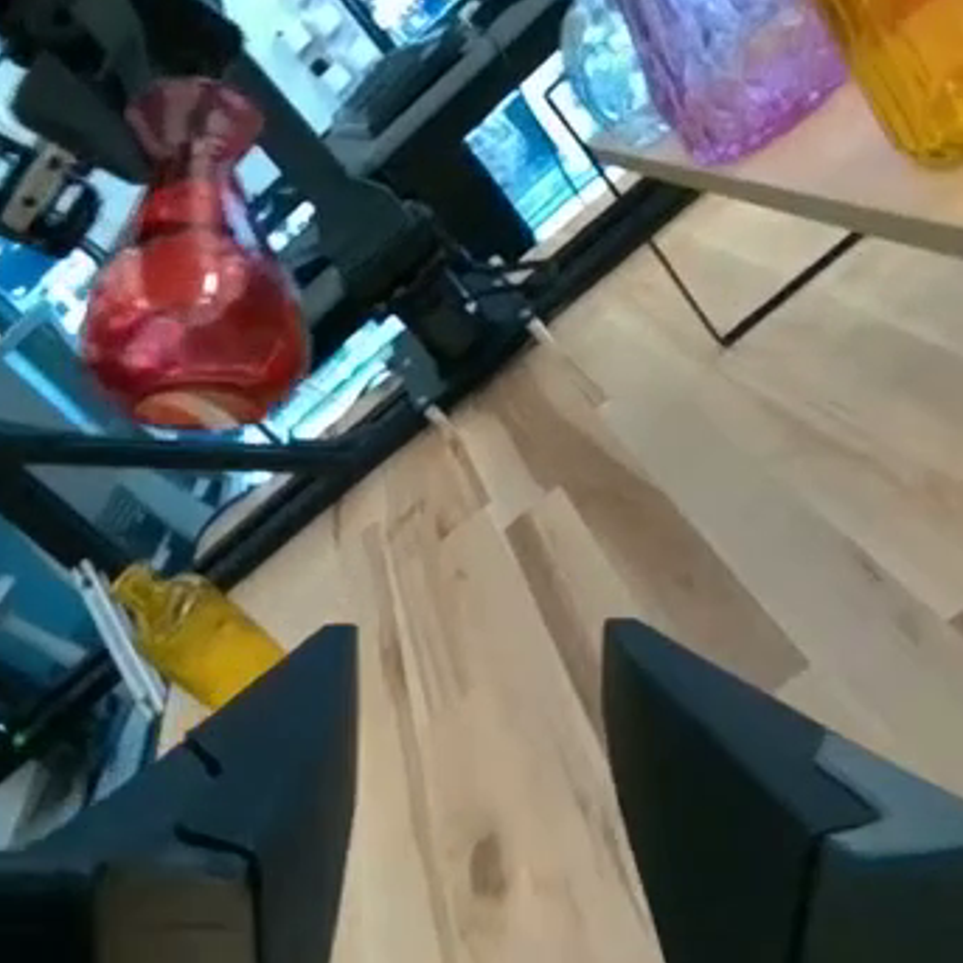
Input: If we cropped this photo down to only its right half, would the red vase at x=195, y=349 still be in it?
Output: no
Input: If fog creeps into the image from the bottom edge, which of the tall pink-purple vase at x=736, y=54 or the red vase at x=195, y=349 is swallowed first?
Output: the red vase
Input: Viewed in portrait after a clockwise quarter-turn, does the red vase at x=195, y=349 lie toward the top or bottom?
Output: top
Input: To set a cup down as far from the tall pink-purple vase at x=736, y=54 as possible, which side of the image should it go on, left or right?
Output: left
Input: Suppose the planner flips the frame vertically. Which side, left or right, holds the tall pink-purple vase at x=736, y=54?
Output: right
